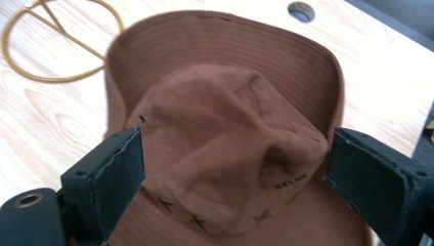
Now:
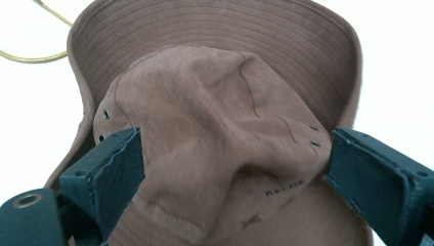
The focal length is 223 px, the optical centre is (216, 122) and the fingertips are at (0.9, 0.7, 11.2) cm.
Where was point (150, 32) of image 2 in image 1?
[167, 56]
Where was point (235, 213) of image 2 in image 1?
[251, 207]
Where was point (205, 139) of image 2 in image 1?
[236, 131]
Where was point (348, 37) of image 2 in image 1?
[329, 60]
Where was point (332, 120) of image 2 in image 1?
[322, 127]
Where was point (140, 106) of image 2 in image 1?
[177, 108]
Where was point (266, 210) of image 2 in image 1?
[276, 204]
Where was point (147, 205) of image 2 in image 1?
[184, 192]
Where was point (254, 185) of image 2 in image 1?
[269, 176]
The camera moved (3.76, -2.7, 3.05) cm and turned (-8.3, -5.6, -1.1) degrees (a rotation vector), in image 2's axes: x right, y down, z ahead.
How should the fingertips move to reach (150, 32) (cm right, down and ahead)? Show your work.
Same point in image 1: (167, 56)
Lens distortion: small
Corrected for the turn = (167, 56) rotated by (8.3, 5.6, 1.1) degrees = (189, 20)
Parallax in x = 189 - 150 = 39 px
Pixels from centre = 189 - 216 = -27 px
Depth = (focal length · move right - pixels from centre · move ahead) / parallax = (223 · 3.76 - (-27) · 3.05) / 39 = (838.48 - (-82.35)) / 39 = 920.83 / 39 = 23.6 cm
Right of the camera = (x - centre x) · depth / focal length = (150 - 216) · 23.6 / 223 = -7.0 cm
Down from the camera = (y - centre y) · depth / focal length = (32 - 122) · 23.6 / 223 = -9.5 cm
From the fingertips = (right, down, depth) - fingertips = (-7.0, -9.5, 23.6) - (0.9, 0.7, 11.2) = (-7.9, -10.2, 12.4) cm
If I closed now, would that point be between the fingertips? no
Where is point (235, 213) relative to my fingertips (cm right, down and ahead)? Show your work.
Same point in image 1: (251, 207)
Lens distortion: small
Corrected for the turn = (251, 207) rotated by (8.3, 5.6, 1.1) degrees = (270, 174)
Parallax in y = 174 - 213 = -39 px
Pixels from centre = 174 - 122 = 52 px
Depth = (focal length · move down - pixels from centre · move ahead) / parallax = (223 · (-2.7) - 52 · 3.05) / (-39) = (-602.1 - 158.6) / (-39) = -760.7 / (-39) = 19.5 cm
Right of the camera = (x - centre x) · depth / focal length = (235 - 216) · 19.5 / 223 = 1.7 cm
Down from the camera = (y - centre y) · depth / focal length = (213 - 122) · 19.5 / 223 = 8.0 cm
From the fingertips = (right, down, depth) - fingertips = (1.7, 8.0, 19.5) - (0.9, 0.7, 11.2) = (0.8, 7.3, 8.3) cm
If I closed now, would that point be between the fingertips? no
